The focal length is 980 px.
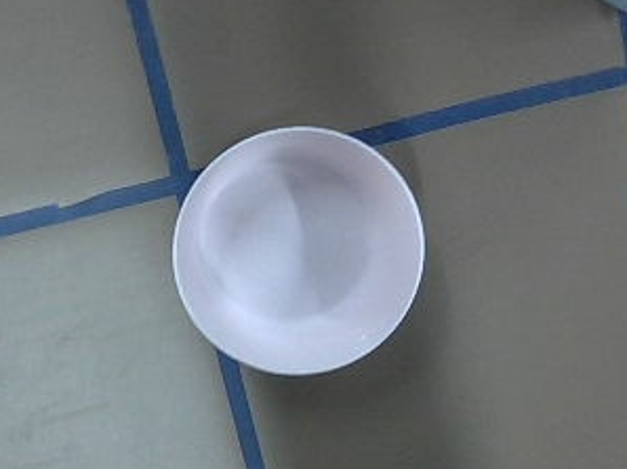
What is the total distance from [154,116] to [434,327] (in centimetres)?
18.3

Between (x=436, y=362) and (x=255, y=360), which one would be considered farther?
(x=436, y=362)

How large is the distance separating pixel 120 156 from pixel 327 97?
0.108 m

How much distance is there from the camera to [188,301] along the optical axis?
463 millimetres

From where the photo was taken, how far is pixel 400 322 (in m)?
0.519

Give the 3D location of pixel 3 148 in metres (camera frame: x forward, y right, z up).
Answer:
(0.477, -0.153, 0.043)

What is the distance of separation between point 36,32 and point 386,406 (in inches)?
10.37

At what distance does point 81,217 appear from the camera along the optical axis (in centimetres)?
48.7

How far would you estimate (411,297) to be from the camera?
0.470 metres

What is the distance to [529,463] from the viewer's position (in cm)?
54.2

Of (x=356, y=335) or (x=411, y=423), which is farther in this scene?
(x=411, y=423)

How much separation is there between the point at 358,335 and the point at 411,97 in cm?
12.4

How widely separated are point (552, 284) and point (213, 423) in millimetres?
195

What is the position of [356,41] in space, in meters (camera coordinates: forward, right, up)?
(0.495, 0.021, 0.096)

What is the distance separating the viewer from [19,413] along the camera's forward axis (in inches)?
19.54

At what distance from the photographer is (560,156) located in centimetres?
51.9

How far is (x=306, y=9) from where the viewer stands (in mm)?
489

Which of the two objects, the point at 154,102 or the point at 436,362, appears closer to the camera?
the point at 154,102

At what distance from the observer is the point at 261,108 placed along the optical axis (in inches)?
19.39

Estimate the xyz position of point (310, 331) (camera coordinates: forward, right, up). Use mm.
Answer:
(502, -2, -50)

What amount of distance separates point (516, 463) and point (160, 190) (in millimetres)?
245
